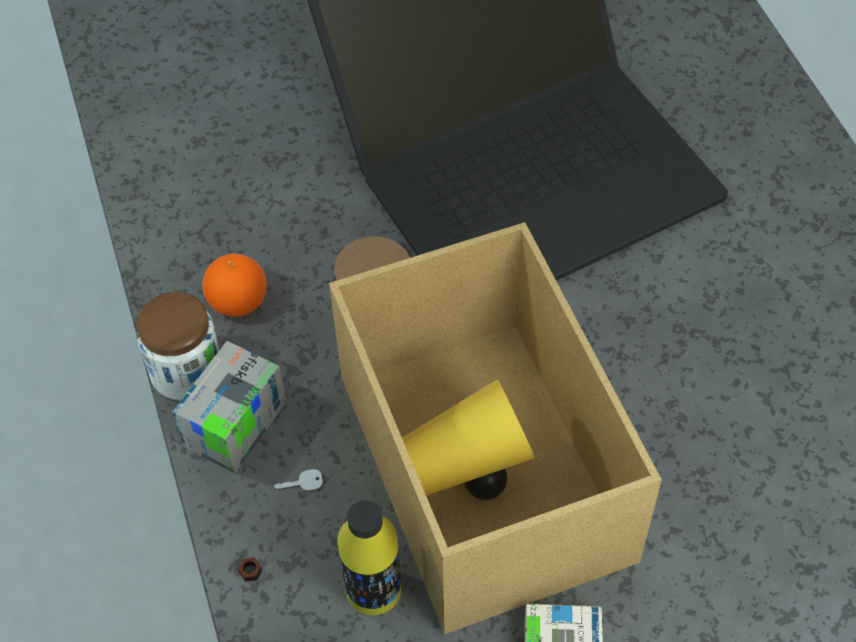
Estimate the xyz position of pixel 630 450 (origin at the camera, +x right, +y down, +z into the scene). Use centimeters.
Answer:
(17.8, 11.4, 121.8)

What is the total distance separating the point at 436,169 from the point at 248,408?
39.8 cm

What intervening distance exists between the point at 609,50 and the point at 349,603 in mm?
751

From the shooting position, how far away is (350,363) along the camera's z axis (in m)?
1.33

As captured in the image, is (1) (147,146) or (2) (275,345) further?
(1) (147,146)

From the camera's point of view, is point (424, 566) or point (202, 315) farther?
point (202, 315)

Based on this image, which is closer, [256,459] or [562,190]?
[256,459]

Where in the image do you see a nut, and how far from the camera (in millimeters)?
(247, 563), 1323 millimeters

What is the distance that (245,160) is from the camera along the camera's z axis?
5.303 ft

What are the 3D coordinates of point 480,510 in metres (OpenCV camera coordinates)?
(0.051, 0.185, 1.353)

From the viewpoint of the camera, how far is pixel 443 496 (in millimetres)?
1363

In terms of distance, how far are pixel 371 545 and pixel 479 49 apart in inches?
25.65

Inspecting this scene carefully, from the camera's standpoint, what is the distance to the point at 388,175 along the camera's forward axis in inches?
62.36

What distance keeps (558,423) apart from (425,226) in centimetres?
28.2

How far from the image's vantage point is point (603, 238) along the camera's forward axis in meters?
1.53

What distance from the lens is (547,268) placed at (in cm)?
131.0

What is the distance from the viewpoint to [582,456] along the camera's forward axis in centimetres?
137.6

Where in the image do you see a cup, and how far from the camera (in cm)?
(468,441), 127.6 cm

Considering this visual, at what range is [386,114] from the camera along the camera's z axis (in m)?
1.57
